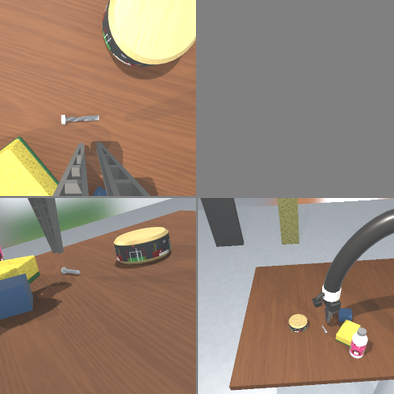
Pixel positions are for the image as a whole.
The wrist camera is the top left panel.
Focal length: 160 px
[request] Please say if the can is on the left or right of the tool. Use a full sentence.
[reply] Relative to my fingers, the can is on my right.
[request] Along the line the hand is pointing, how far ahead of the fingertips does the can lie? Use a full sentence.
[reply] The forward distance from the fingertips along the tool axis to the can is 9 millimeters.
[request] What forward advance puts the fingertips level with the bolt? Use a full sentence.
[reply] The forward offset of the bolt from the gripper's fingertips along the approach axis is 34 millimeters.
[request] By how much, and which way, is the bolt off to the side of the gripper? Use a full sentence.
[reply] Laterally, the bolt lies away from the gripper tips by 10 millimeters to the left.
[request] What vertical correction in the tool frame aligns the tool tip with the bolt? Use a full sentence.
[reply] The gripper's vertical error to the bolt, expressed in its own frame, is 16 millimeters up.
[request] In the gripper frame, what's the up/down move from the current aim to the can? Use a full sentence.
[reply] In the wrist camera image, the vertical offset of the can from the gripper's pointing line is 100 millimeters up.
